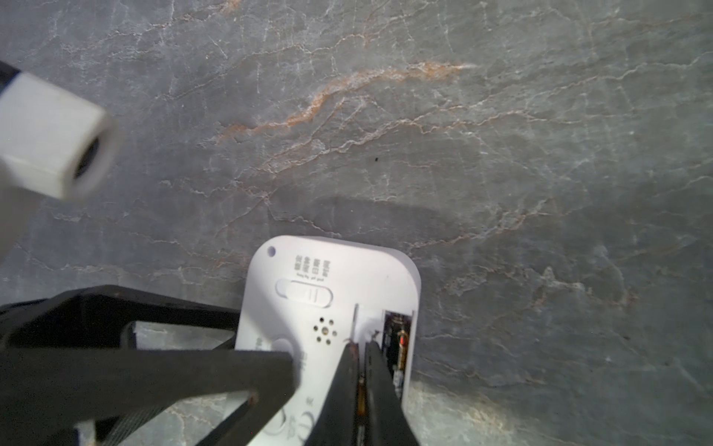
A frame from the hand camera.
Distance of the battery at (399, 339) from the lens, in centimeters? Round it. The camera is 9 centimeters from the battery at (399, 339).
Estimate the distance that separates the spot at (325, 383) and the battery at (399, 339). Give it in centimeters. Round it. approx 3 centimeters
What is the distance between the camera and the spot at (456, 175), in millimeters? Its depth is about 138 millimeters.
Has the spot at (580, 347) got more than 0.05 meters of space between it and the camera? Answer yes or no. yes
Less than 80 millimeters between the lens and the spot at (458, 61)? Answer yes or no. no
